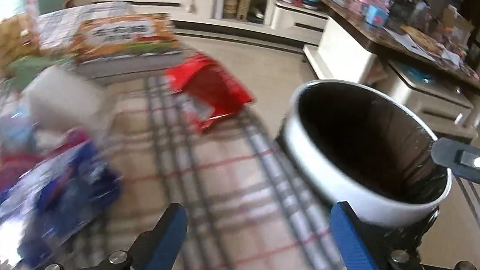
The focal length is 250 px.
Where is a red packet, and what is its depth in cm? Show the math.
Position in the image: (212, 96)
Endpoints: (189, 56), (226, 117)
Apparent span = sqrt((226 - 189)**2 + (117 - 56)**2) = 71 px
Real span ~ 6.1 cm
Distance = focal length * real span / apparent span = 250 * 6.1 / 71 = 21.5 cm
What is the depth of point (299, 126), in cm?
21.5
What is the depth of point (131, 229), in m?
0.14
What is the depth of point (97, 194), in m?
0.12
